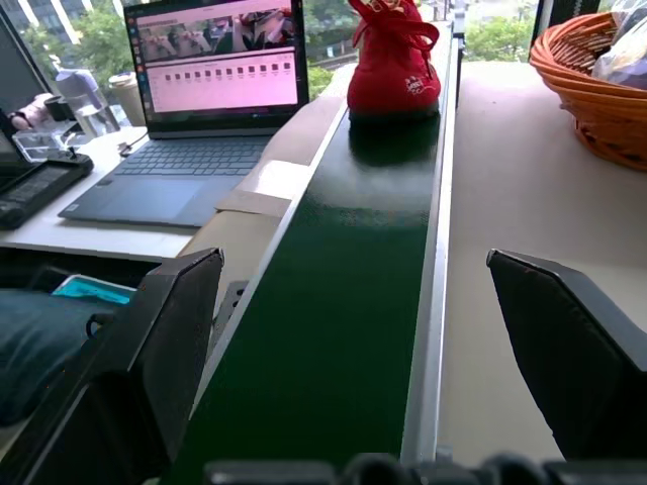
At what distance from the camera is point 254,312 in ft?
0.564

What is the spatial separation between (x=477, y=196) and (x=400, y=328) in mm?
208

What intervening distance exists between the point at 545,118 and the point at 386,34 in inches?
8.94

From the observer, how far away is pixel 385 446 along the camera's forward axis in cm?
11.9

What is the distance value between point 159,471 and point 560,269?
0.084 metres

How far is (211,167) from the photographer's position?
2.092 feet

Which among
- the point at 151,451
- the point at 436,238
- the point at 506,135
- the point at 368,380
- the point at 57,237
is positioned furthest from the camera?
the point at 57,237

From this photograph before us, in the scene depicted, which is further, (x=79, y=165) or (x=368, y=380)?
(x=79, y=165)

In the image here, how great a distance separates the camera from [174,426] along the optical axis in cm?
6.9

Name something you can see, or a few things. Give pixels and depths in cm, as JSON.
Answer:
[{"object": "laptop", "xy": [217, 70], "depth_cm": 67.9}]

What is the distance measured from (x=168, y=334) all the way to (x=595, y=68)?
1.335 feet

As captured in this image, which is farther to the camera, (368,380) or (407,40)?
(407,40)

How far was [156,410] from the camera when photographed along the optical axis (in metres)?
0.063

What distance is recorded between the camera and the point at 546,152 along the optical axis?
1.183 ft

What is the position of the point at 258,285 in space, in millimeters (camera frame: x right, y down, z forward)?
(-30, 20, 185)

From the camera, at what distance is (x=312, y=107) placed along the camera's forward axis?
52.7cm

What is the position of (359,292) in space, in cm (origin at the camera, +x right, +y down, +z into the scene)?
(1.5, 2.1, 16.6)

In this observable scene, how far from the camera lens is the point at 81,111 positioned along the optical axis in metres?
0.738
